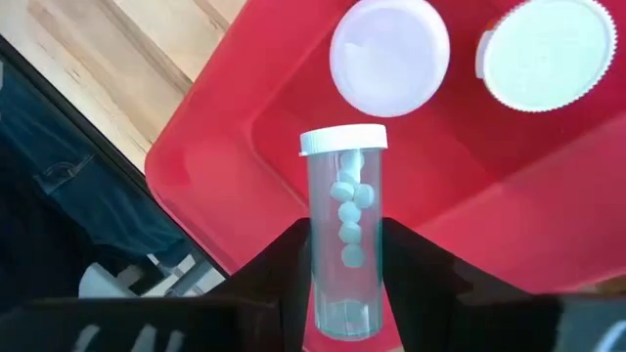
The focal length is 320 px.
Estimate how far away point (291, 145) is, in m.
0.190
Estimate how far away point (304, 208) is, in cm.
20.5
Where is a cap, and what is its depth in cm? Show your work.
Pixel: (346, 137)
Opposite edges: (301, 142), (386, 134)
Size in the image = √((386 - 301)² + (142 - 134)²) = 85 px
Physical size ≈ 2.6 cm
Distance from the camera = focal length · physical size / size in the image = 320 · 2.6 / 85 = 9.8 cm
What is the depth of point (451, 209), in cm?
16.8
